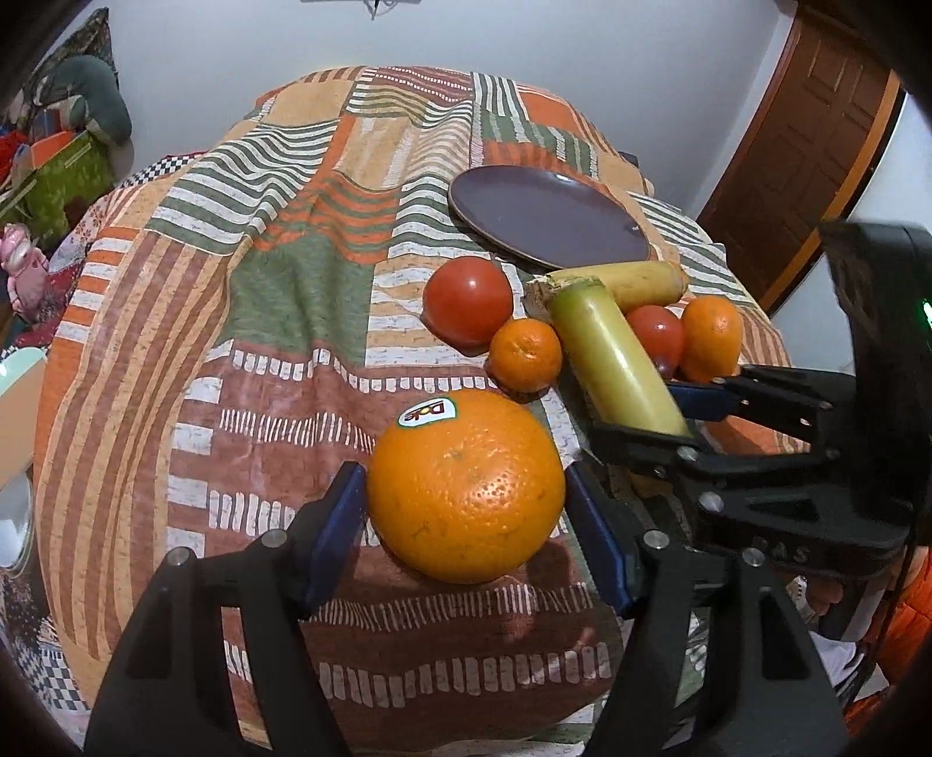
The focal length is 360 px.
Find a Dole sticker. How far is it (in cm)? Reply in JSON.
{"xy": [427, 413], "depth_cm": 11.2}
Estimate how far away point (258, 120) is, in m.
0.332
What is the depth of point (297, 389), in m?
0.153
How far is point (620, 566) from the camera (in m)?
0.068
